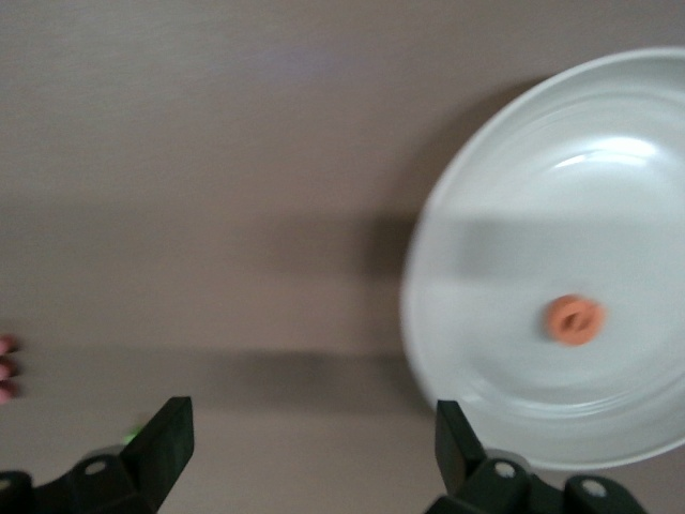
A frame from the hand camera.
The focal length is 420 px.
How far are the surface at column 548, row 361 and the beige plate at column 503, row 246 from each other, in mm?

71 millimeters

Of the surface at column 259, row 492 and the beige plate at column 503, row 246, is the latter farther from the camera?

no

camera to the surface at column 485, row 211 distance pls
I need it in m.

0.194 meters

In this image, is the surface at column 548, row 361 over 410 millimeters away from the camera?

no

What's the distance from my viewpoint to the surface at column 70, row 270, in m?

0.198 meters

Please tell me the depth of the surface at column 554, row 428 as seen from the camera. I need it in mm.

223 millimeters

